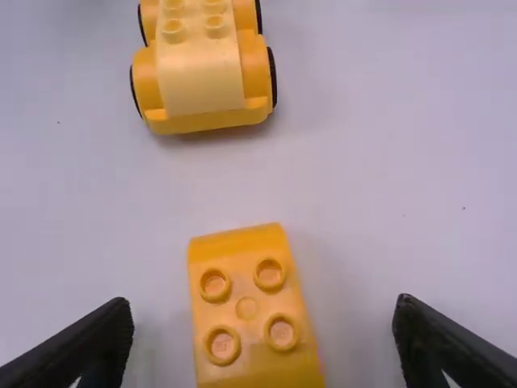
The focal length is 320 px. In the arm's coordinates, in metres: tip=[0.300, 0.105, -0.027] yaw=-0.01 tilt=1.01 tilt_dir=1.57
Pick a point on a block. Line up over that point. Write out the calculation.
Block: at (252, 310)
Where the gripper would land: (261, 313)
Gap right in the image: about -0.003 m
Gap up in the image: about -0.002 m
Image right, in the arm's axes = (cos(yaw), sin(yaw)) = (cos(-0.01), sin(-0.01)) = (1.000, -0.010)
Image up, in the arm's axes = (-sin(yaw), cos(yaw)) = (0.010, 1.000)
Move = gap right * image right + gap up * image up = -0.003 * (1.000, -0.010) + (-0.002) * (0.010, 1.000) = (-0.003, -0.002) m
Goal = tip + move = (0.300, 0.105) + (-0.003, -0.002) = (0.297, 0.103) m
Length of the move = sqrt((-0.003)^2 + (-0.002)^2) = 0.004 m
Lined up before moving (within 0.02 m)? 0.004 < 0.02, so yes
